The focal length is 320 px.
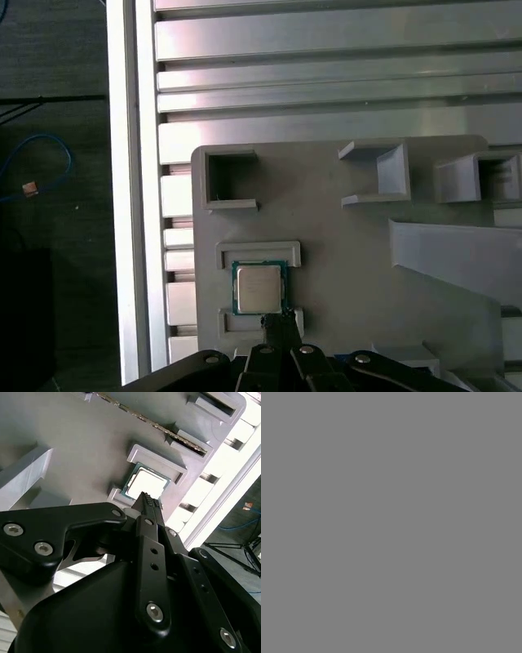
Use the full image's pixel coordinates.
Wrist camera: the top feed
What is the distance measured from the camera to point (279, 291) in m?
0.219

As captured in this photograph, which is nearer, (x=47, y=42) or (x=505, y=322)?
(x=505, y=322)

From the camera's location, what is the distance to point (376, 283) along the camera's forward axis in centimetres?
23.2

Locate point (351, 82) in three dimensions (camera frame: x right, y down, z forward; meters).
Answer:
(0.069, -0.089, 0.245)

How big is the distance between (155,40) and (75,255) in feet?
3.502

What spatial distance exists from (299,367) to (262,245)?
12.6 centimetres

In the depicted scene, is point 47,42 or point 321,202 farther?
point 47,42

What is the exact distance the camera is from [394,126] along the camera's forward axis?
24.2 cm

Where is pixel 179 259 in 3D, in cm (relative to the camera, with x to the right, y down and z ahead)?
(-6.0, 4.5, 24.2)

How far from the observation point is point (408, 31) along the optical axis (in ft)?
0.804

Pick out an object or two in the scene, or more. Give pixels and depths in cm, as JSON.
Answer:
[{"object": "cpu", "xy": [259, 287], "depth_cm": 21.9}]

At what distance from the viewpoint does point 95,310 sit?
1.094m

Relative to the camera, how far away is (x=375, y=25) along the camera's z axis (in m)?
0.246

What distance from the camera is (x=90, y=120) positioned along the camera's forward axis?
3.723 feet

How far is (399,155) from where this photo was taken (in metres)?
0.198

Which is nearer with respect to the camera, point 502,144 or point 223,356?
point 223,356

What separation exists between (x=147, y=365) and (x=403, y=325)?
0.629ft

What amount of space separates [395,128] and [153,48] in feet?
0.638
